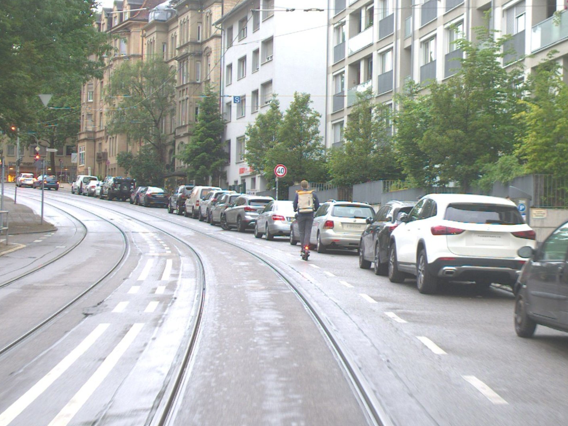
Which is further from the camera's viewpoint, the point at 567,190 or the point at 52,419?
the point at 567,190

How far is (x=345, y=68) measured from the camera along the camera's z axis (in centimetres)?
7953

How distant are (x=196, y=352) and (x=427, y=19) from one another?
2036 inches

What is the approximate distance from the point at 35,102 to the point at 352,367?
52.4 metres

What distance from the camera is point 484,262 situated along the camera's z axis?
21083 millimetres

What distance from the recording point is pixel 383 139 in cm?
5582

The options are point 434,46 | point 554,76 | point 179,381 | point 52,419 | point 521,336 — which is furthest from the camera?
point 434,46

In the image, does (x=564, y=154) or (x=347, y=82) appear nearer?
(x=564, y=154)

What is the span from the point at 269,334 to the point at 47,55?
52.4 meters

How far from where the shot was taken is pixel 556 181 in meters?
36.5

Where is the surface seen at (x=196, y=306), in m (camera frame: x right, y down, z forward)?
(-1.12, 1.19, 17.54)

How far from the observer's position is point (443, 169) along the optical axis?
147ft

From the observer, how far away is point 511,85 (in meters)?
42.2

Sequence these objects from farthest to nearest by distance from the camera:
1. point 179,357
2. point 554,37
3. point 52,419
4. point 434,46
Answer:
point 434,46
point 554,37
point 179,357
point 52,419

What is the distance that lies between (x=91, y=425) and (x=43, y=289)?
1169 centimetres

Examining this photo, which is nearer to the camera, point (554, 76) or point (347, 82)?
point (554, 76)

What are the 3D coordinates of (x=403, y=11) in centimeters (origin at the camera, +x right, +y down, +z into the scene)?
(593, -992, 6770)

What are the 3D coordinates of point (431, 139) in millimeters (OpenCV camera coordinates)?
(4562, -2276, 42233)

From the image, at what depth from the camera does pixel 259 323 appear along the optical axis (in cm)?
1556

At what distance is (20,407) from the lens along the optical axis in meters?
9.57

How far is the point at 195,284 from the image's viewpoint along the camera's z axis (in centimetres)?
2172

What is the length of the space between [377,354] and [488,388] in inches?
75.6

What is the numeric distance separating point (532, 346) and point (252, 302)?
5.21 m
